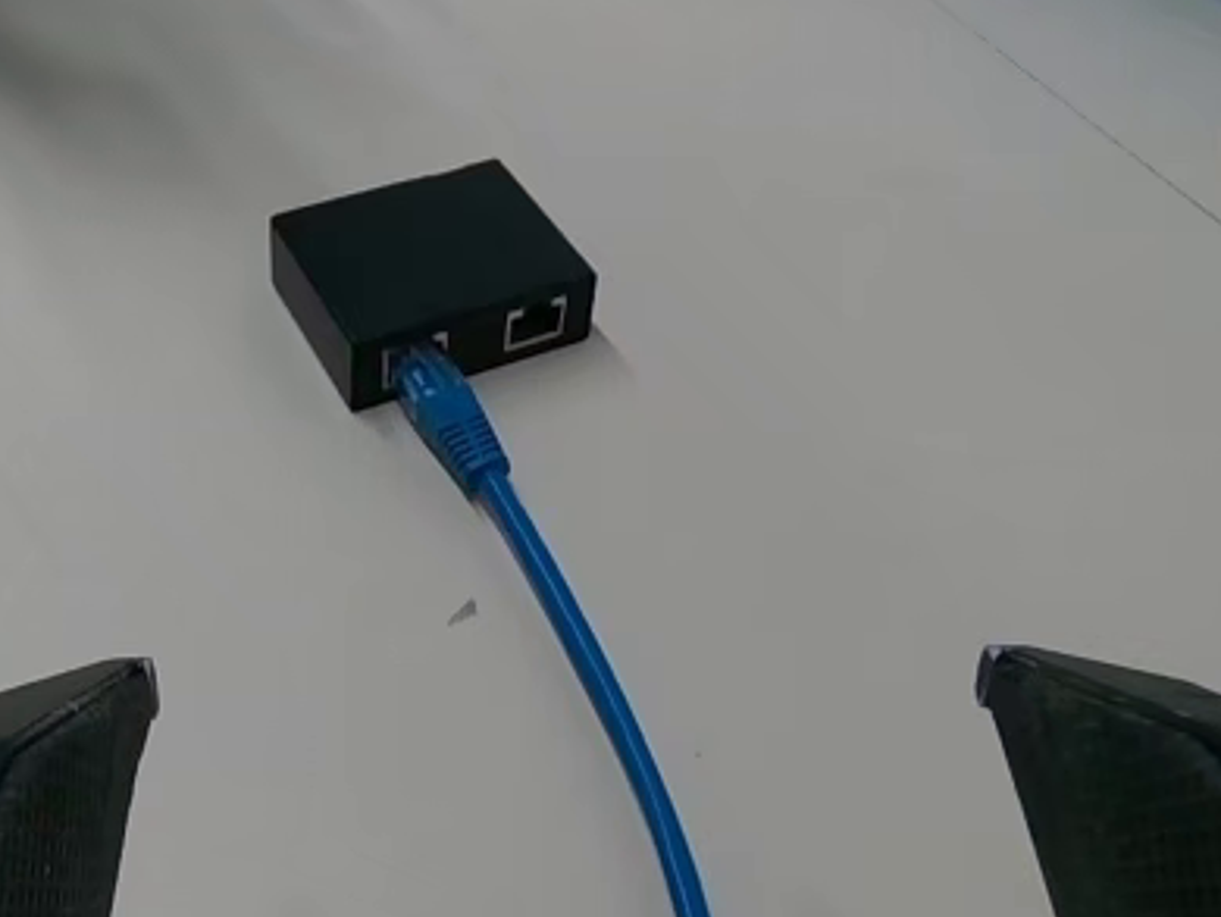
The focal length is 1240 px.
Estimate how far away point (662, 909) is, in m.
0.180
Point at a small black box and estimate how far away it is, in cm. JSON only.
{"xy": [446, 261], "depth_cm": 24.9}
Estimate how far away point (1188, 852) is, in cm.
7.4
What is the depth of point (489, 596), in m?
0.217
